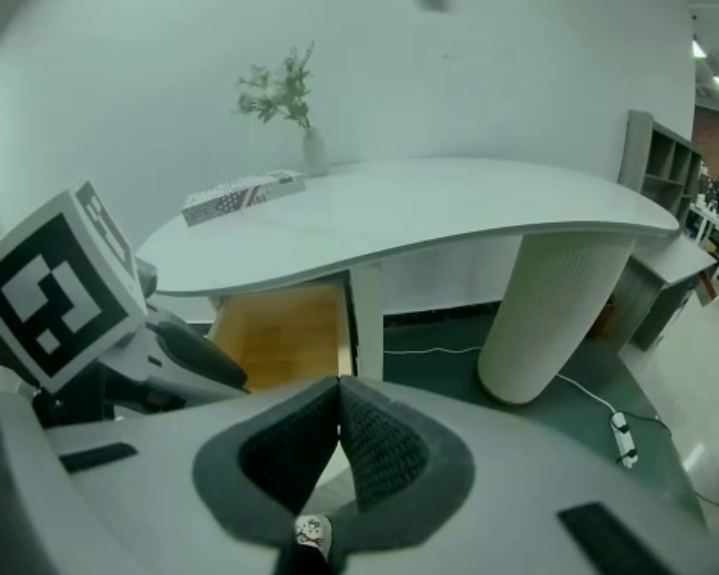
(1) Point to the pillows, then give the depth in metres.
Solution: Not visible
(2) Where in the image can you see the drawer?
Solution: (x=285, y=328)
